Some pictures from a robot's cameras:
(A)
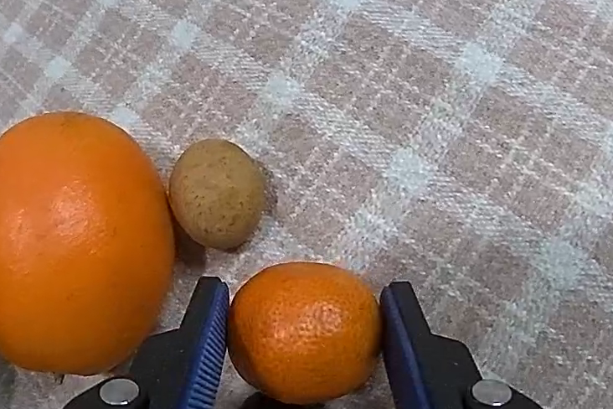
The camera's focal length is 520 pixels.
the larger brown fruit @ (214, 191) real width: 2.6 cm
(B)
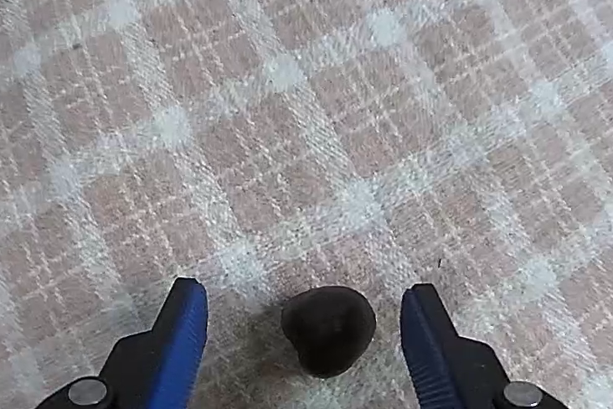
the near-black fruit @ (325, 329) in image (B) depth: 12.8 cm
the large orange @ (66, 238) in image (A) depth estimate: 11.4 cm
